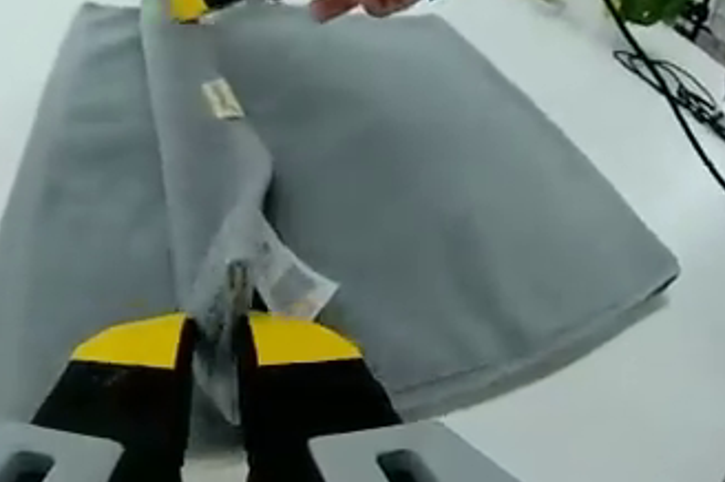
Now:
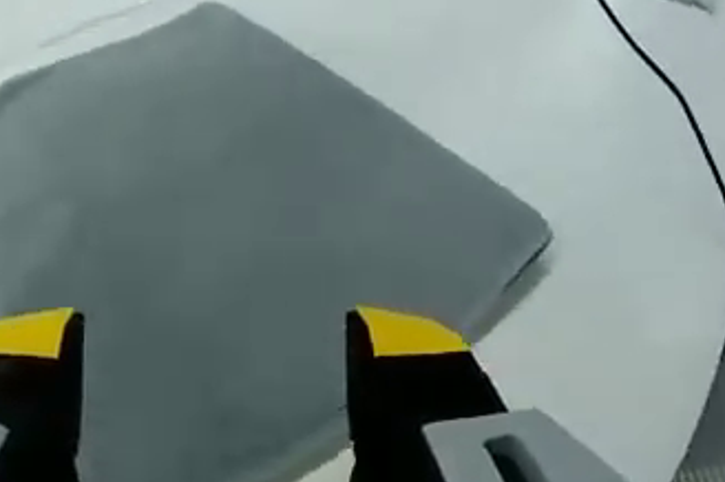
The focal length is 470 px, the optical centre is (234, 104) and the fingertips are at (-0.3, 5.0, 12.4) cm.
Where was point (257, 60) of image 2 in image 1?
[470, 74]
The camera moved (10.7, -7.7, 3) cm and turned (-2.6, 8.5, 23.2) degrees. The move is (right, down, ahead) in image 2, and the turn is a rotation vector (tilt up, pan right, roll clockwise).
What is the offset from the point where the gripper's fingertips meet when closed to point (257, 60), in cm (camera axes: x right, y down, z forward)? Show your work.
In image 1: (470, 74)
Lens distortion: too large to triangulate
Estimated depth: about 36.7 cm
Right of the camera = (x - centre x) * depth / focal length = (257 - 234) * 36.7 / 470 = 1.8 cm
Down from the camera = (y - centre y) * depth / focal length = (60 - 104) * 36.7 / 470 = -3.4 cm
From the fingertips = (right, down, depth) - fingertips = (1.8, -3.4, 36.7) - (-0.3, 5.0, 12.4) = (2.1, -8.4, 24.3) cm
Between the fingers? no
